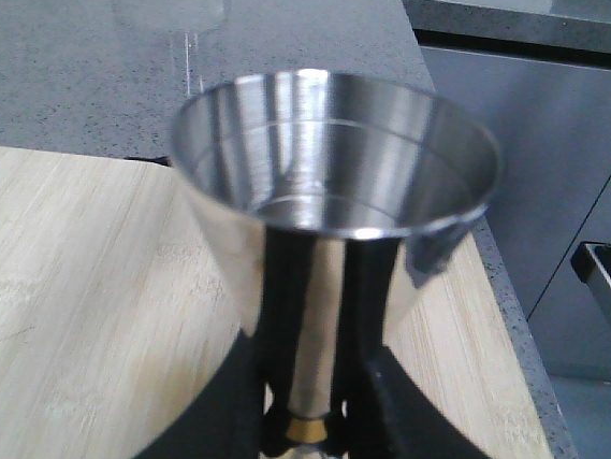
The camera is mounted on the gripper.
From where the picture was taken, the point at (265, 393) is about 0.09 meters away.
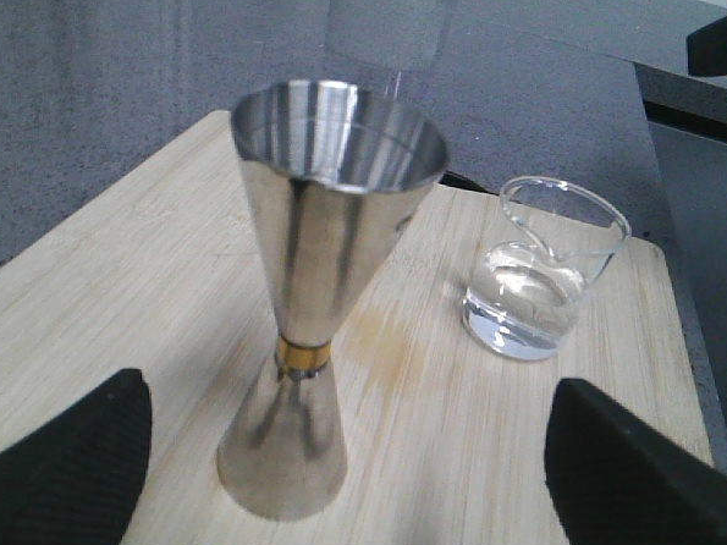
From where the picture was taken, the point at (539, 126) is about 0.50 meters away.
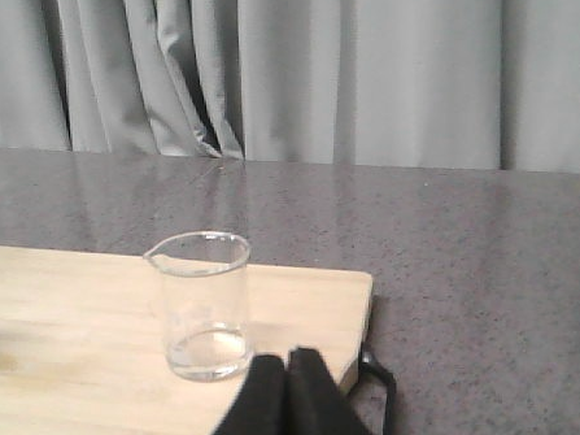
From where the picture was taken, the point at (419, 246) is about 0.51 meters away.
